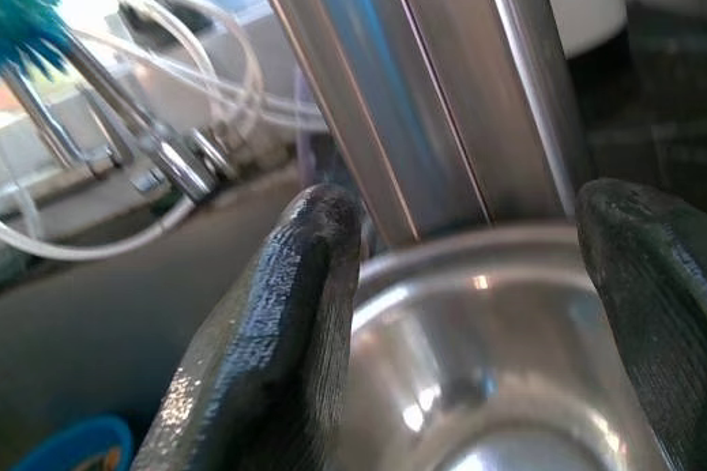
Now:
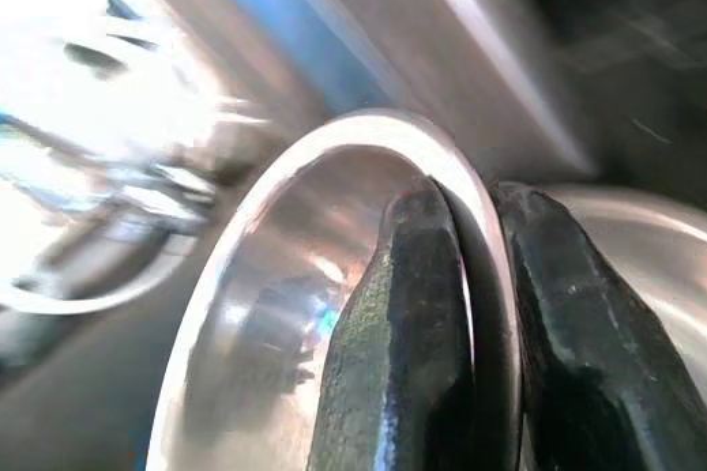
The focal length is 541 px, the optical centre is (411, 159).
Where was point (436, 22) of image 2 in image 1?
[495, 58]
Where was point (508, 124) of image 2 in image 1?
[528, 165]
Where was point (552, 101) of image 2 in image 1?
[569, 157]
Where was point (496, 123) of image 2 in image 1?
[518, 161]
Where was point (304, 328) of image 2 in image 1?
hidden
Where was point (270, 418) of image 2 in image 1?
hidden
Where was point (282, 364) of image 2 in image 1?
hidden
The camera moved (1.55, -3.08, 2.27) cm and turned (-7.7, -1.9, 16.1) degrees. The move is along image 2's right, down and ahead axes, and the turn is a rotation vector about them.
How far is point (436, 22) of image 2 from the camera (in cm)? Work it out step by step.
Match in image 1: (495, 58)
Lens distortion: small
Corrected for the turn = (495, 58) rotated by (7.7, 1.9, -16.1) degrees = (474, -43)
Disparity in y = -43 - 22 = -65 px
Pixels from centre = -43 - 159 = -202 px
Depth = (focal length × move down - pixels from centre × move ahead) / disparity = (541 × (-3.08) - (-202) × 2.27) / (-65) = (-1666.28 - (-458.54)) / (-65) = -1207.74 / (-65) = 18.6 cm
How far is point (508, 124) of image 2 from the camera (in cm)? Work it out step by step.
Match in image 1: (528, 165)
Lens distortion: small
Corrected for the turn = (528, 165) rotated by (7.7, 1.9, -16.1) degrees = (535, 57)
Disparity in y = 57 - 124 = -67 px
Pixels from centre = 57 - 159 = -102 px
Depth = (focal length × move down - pixels from centre × move ahead) / disparity = (541 × (-3.08) - (-102) × 2.27) / (-67) = (-1666.28 - (-231.54)) / (-67) = -1434.74 / (-67) = 21.4 cm
